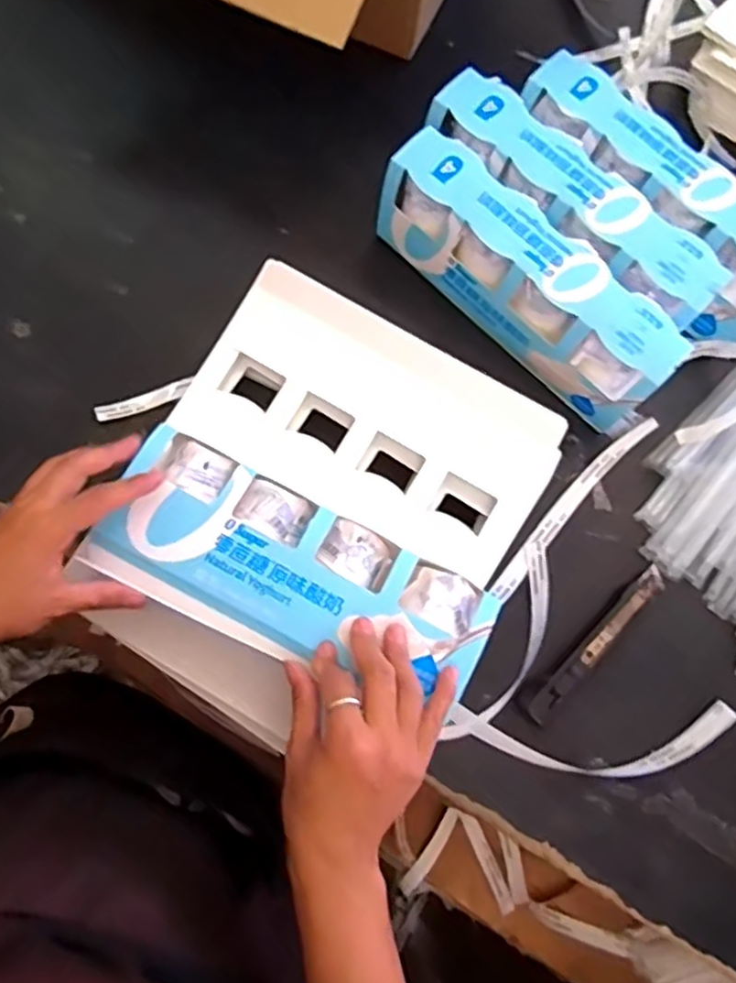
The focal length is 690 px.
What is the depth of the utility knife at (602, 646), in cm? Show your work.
Edge pixels: (659, 571), (530, 720)
Physical size parallel to the image plane ≈ 15.7 cm
Apparent size = sqrt((659 - 530)^2 + (720 - 571)^2) = 197 px
Depth = focal length * physical size / apparent size = 690 * 15.7 / 197 = 55.0 cm
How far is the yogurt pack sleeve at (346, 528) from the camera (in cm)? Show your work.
Edge pixels: (154, 427), (495, 616)
Physical size parallel to the image plane ≈ 28.9 cm
Apparent size = sqrt((495 - 154)^2 + (616 - 427)^2) = 390 px
Depth = focal length * physical size / apparent size = 690 * 28.9 / 390 = 51.1 cm
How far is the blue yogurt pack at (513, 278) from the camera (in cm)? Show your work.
Edge pixels: (389, 158), (655, 391)
Physical size parallel to the image plane ≈ 29.1 cm
Apparent size = sqrt((655 - 389)^2 + (391 - 158)^2) = 354 px
Depth = focal length * physical size / apparent size = 690 * 29.1 / 354 = 56.7 cm
